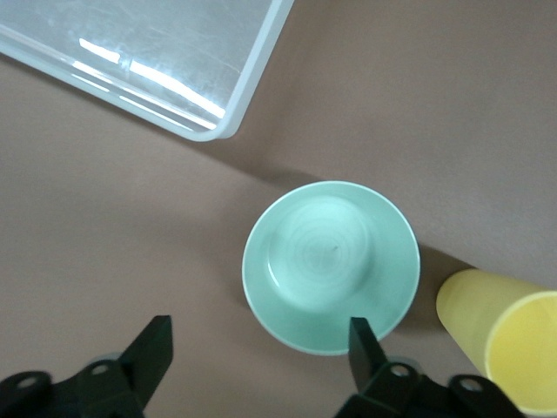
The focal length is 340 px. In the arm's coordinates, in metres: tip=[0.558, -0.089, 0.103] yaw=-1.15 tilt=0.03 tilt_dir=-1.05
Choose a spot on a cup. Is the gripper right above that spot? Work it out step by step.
Cup: at (499, 318)
Spot straight below the gripper: (263, 288)
Gap right in the image ≈ 0.144 m
Gap up in the image ≈ -0.007 m
Image right, in the arm's axes = (cos(yaw), sin(yaw)) = (cos(-1.15), sin(-1.15)) = (0.408, -0.913)
Image up, in the arm's axes = (-sin(yaw), cos(yaw)) = (0.913, 0.408)
Move = gap right × image right + gap up × image up = 0.144 × (0.408, -0.913) + (-0.007) × (0.913, 0.408) = (0.052, -0.134) m
New position = tip + move = (0.558, -0.089) + (0.052, -0.134) = (0.610, -0.223) m
Length of the move = √(0.052² + (-0.134)²) = 0.144 m
Lined up (within 0.02 m)? 0.144 ≥ 0.02, so no
